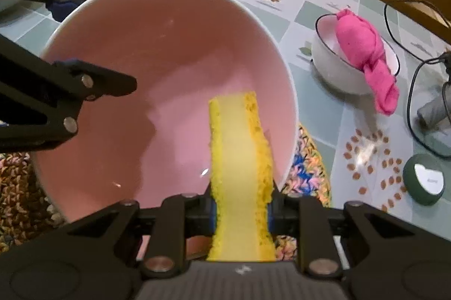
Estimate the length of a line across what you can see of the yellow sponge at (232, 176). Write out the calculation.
Physical size ≈ 2.4 cm
Endpoints: (211, 176), (272, 176)
Size in the image = 272 − 211 = 61 px
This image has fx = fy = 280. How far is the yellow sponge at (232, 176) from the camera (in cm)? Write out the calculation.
Depth = focal length × physical size ÷ size in the image = 280 × 2.4 ÷ 61 = 11.0 cm
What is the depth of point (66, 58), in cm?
12.7
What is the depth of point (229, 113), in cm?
13.5
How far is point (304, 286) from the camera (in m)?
0.05
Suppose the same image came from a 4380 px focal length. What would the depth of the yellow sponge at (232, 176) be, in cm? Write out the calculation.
Depth = focal length × physical size ÷ size in the image = 4380 × 2.4 ÷ 61 = 172.3 cm
